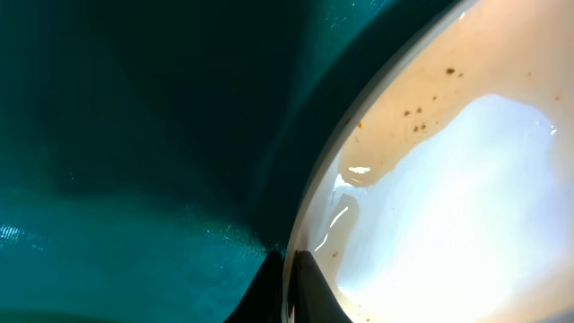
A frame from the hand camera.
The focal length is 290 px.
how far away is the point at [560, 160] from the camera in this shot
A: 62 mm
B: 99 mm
B
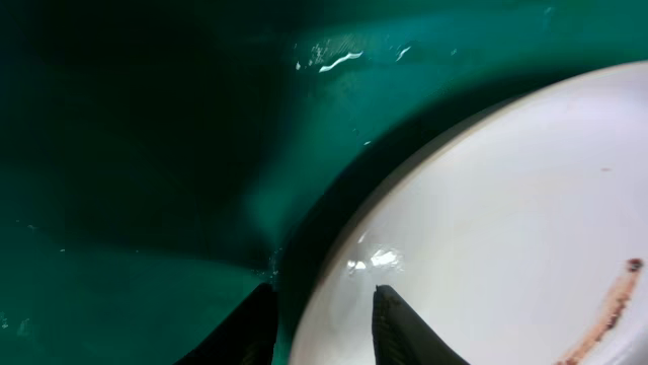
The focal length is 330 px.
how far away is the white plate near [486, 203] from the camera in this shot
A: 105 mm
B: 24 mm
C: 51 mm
A
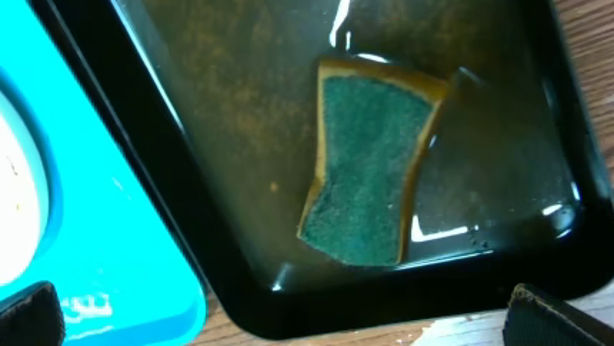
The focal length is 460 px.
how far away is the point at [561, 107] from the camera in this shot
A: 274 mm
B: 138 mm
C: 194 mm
C
